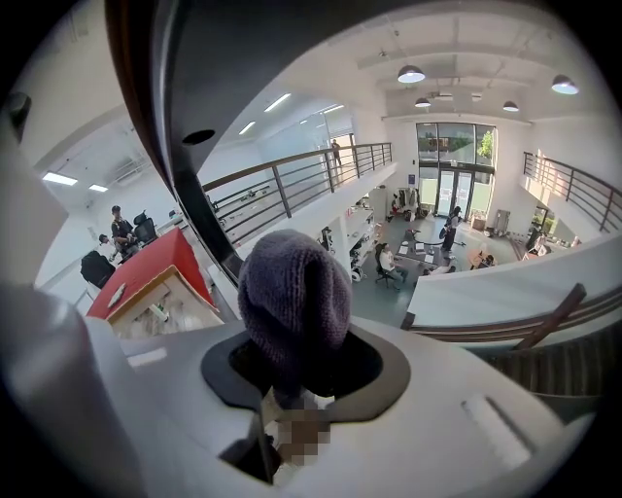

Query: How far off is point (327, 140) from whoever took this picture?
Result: 4.04 meters.
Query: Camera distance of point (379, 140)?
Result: 4.31 meters.
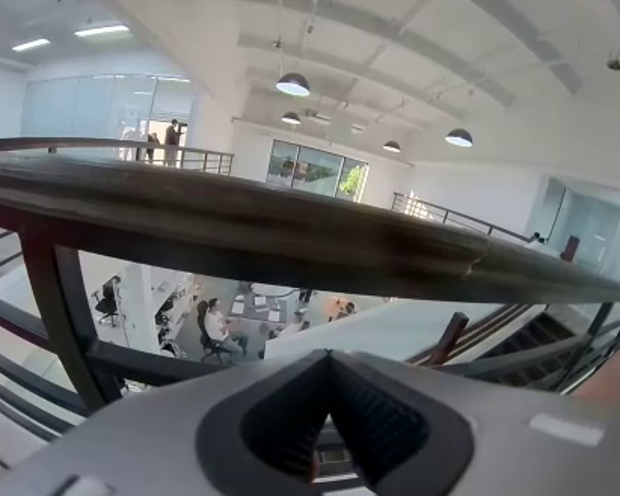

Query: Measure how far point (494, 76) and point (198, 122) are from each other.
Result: 5.31 meters.
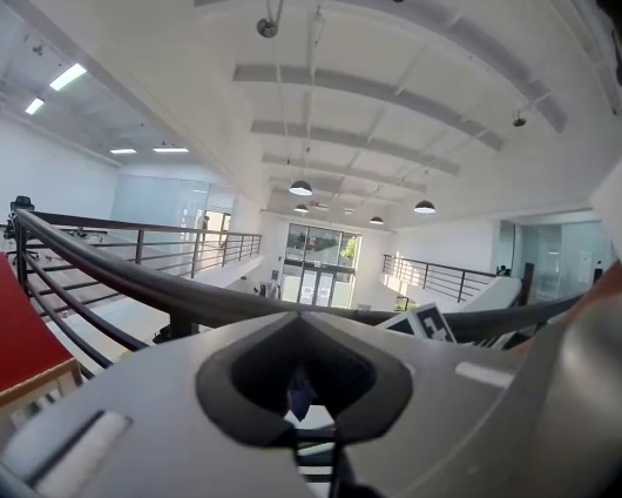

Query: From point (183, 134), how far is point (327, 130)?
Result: 2.93 meters.
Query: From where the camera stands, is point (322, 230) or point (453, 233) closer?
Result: Point (453, 233).
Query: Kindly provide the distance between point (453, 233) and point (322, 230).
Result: 4.72 meters.
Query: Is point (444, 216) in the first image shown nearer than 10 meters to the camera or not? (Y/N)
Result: Y.
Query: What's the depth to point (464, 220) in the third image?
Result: 3.70 meters.
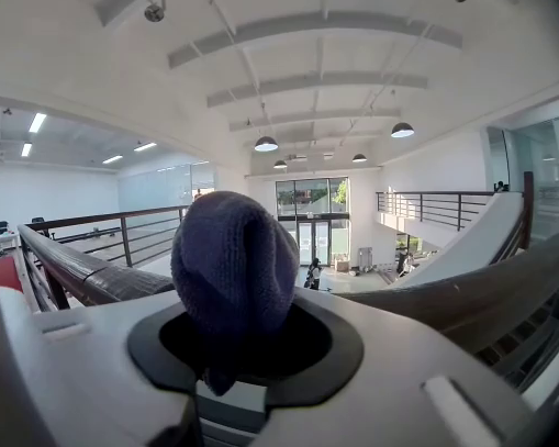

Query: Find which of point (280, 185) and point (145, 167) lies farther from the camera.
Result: Point (280, 185).
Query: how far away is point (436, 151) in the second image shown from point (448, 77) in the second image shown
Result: 2.14 meters.
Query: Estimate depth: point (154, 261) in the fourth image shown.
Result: 2.14 meters.
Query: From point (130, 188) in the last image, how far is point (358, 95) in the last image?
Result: 8.16 meters.
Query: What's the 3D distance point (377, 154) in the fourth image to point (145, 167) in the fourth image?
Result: 8.57 meters.
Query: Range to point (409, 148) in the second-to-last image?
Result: 3.51 meters.
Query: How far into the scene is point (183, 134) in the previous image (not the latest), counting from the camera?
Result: 1.55 meters.
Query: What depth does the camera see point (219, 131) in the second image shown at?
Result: 5.06 meters.
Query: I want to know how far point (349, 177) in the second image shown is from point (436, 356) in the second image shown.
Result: 5.82 meters.
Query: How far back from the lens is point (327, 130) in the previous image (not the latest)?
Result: 3.41 meters.
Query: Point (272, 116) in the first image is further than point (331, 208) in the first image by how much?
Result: 1.83 meters.
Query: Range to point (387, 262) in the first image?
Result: 3.40 meters.
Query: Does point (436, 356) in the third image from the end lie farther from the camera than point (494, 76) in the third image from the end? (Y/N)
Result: N.
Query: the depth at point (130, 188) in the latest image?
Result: 4.80 meters.
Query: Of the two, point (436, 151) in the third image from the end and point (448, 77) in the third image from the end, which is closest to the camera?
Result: Point (448, 77) in the third image from the end.
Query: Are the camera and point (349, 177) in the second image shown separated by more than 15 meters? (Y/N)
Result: N.
